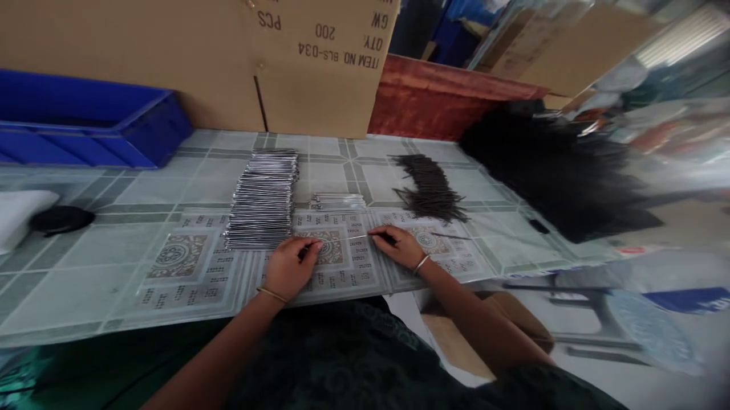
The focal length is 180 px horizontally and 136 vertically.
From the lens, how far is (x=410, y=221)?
0.46 meters

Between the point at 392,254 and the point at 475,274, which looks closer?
the point at 392,254

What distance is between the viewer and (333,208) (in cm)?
44.1

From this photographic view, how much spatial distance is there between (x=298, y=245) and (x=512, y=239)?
557 mm

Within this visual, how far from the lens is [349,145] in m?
0.66

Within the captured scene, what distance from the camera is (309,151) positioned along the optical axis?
575 millimetres

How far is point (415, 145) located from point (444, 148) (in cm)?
14.0

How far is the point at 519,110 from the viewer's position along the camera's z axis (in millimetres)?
629

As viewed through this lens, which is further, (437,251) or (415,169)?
(415,169)

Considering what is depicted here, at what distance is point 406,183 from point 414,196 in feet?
0.24

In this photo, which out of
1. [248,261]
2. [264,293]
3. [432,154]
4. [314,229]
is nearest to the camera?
[264,293]

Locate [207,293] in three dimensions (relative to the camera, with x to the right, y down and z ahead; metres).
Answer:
(-0.233, 0.178, 0.283)

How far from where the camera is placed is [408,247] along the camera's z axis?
13.59 inches

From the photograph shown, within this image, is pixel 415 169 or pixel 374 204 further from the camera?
pixel 415 169

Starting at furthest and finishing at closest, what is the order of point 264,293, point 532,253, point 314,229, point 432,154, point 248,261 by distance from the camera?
point 432,154, point 532,253, point 314,229, point 248,261, point 264,293

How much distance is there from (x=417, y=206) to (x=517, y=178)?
17.45 inches

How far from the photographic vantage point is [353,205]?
45.9cm

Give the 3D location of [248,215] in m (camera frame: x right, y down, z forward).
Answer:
(-0.215, 0.022, 0.358)

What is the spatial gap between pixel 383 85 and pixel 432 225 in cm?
58.3

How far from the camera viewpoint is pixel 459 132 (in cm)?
78.0

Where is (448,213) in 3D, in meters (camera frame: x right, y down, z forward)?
(0.256, 0.021, 0.504)

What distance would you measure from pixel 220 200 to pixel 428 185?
0.55 meters

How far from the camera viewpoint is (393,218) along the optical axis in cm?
45.8
